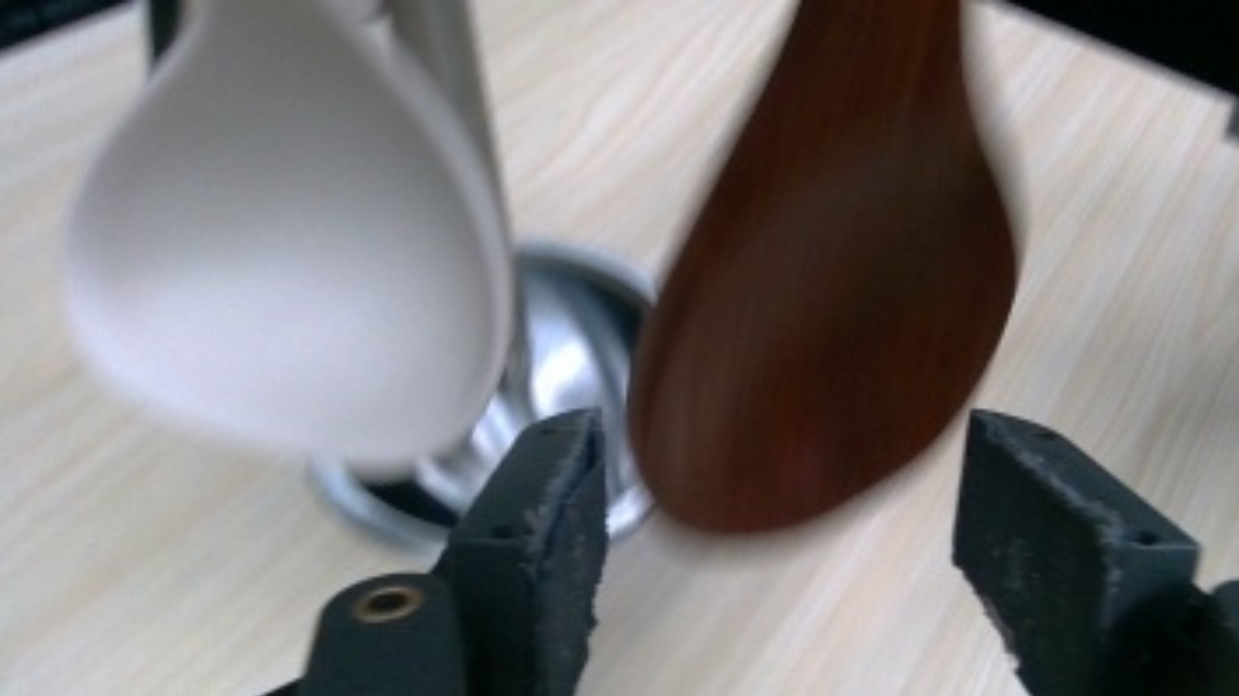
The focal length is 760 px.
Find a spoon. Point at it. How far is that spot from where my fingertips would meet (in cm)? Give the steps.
Where the fingertips would meet: at (782, 470), depth ≈ 11.4 cm
Spoon: at (292, 306), depth ≈ 14.6 cm
Forward = object depth - fingertip depth = 14.6 - 11.4 = 3.2 cm
Right of the fingertips ≈ -9.2 cm
Down from the fingertips ≈ -3.0 cm
Total distance = √(forward² + right² + down²) = √(3.2² + (-9.2)² + (-3.0)²) = 10.2 cm
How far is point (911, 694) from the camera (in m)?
0.234
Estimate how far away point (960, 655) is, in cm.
24.2
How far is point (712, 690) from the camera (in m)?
0.229
